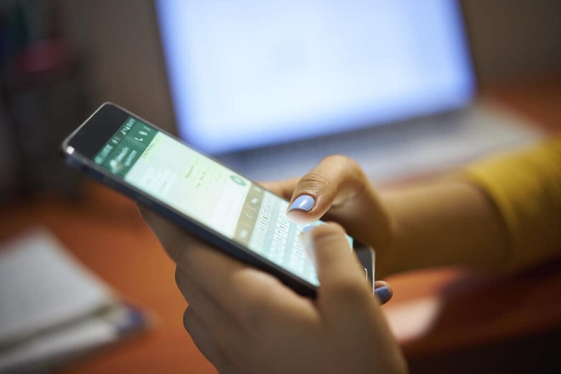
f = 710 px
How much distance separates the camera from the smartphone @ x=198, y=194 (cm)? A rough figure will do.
approx. 30 centimetres
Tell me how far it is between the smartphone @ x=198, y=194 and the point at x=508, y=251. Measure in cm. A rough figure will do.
approx. 19 centimetres
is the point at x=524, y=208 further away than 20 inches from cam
nope
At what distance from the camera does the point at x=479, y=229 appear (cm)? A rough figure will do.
approx. 40 centimetres
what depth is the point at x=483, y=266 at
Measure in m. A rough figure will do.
approx. 0.40 metres
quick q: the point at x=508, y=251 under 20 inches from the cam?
yep
